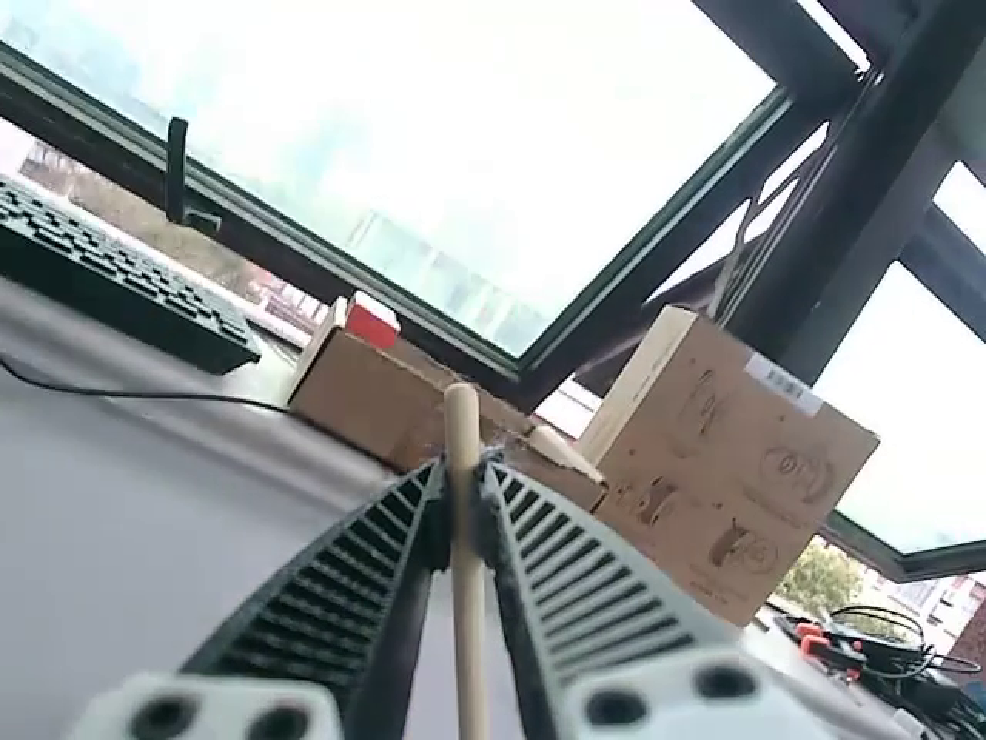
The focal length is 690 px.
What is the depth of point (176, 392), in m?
0.329
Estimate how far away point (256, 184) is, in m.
0.736
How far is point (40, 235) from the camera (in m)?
0.317
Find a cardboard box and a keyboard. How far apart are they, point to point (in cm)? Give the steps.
Cardboard box: pixel (724, 461), depth ≈ 51.9 cm
Keyboard: pixel (56, 255), depth ≈ 30.9 cm
Difference across the image ≈ 38.5 cm
Depth difference = 51.9 - 30.9 = 21.0 cm
Distance = sqrt(difference across the image^2 + depth difference^2) = sqrt(38.5^2 + 21.0^2) = 43.9 cm
